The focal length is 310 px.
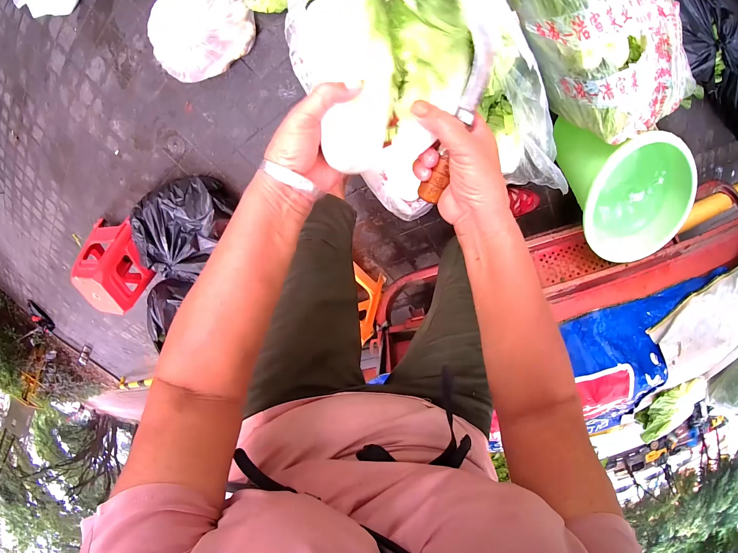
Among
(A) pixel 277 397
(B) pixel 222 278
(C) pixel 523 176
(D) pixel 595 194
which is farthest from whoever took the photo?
(C) pixel 523 176

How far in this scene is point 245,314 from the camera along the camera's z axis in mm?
226

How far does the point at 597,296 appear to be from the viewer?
65.1 centimetres

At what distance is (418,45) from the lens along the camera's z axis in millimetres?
203

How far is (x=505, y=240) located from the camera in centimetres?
24.6

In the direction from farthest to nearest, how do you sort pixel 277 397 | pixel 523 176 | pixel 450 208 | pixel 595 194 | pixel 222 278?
pixel 523 176 > pixel 595 194 > pixel 277 397 > pixel 450 208 > pixel 222 278

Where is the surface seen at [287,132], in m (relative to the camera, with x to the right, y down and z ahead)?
(-0.062, -0.114, 0.222)

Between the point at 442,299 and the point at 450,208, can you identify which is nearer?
the point at 450,208

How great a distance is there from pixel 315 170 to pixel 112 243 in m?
1.096

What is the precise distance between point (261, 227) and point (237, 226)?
2.1cm

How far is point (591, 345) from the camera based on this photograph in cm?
58.9

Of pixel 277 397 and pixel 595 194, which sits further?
pixel 595 194

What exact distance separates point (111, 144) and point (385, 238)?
1.011m

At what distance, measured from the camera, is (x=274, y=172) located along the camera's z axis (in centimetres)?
24.0

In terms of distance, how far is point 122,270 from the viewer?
3.626 ft

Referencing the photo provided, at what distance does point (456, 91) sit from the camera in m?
0.233

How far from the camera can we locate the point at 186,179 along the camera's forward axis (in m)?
0.810

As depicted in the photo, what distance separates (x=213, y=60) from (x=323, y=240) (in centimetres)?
50.1

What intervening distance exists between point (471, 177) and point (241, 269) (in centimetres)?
19.7

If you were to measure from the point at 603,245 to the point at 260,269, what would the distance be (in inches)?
26.66

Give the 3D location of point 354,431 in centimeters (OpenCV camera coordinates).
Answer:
(-1.3, 16.2, 29.8)

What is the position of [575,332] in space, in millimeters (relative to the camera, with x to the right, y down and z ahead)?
(514, 134, 645)
